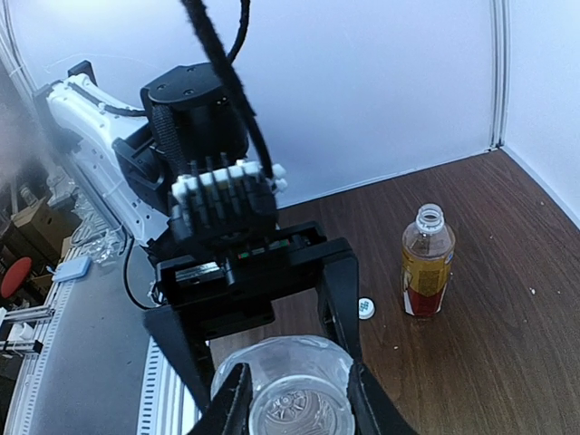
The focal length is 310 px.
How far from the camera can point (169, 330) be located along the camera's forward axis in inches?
5.49

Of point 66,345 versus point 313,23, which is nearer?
point 313,23

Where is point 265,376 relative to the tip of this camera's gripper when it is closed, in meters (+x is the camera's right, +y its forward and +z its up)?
(-0.013, 0.015, -0.007)

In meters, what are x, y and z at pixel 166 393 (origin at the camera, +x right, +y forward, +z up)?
(-0.207, 0.410, -0.287)

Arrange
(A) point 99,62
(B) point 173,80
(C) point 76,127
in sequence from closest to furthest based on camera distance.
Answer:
(B) point 173,80 → (C) point 76,127 → (A) point 99,62

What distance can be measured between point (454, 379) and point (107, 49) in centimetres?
78.3

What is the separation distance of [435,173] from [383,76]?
23.6 cm

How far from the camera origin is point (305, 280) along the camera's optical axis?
17.3 cm

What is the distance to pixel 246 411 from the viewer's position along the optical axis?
8.1 centimetres

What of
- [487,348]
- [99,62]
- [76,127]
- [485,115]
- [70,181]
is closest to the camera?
[76,127]

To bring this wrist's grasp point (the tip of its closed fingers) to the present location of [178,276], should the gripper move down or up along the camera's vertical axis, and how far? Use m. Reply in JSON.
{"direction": "up", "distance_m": 0.020}

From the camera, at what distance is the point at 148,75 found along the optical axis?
1.639 feet

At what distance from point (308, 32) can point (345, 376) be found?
550 mm

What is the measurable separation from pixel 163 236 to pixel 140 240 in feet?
0.138

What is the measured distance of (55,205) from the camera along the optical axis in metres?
1.077

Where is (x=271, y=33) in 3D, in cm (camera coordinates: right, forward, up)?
(-4.1, 48.4, 32.7)

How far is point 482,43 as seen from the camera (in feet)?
1.676

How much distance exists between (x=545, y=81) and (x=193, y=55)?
0.681 metres

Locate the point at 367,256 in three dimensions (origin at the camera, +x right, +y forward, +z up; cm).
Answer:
(12.6, 51.8, -6.9)

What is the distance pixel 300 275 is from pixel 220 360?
1.157 feet

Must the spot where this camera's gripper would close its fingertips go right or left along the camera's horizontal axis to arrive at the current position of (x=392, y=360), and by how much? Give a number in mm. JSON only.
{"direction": "right", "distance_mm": 132}

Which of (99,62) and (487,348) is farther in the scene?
(99,62)

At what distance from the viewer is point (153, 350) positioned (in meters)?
0.479

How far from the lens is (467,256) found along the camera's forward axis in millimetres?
454

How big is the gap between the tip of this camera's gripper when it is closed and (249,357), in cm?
3.1

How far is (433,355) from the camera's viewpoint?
359 millimetres

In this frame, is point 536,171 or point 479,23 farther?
point 536,171
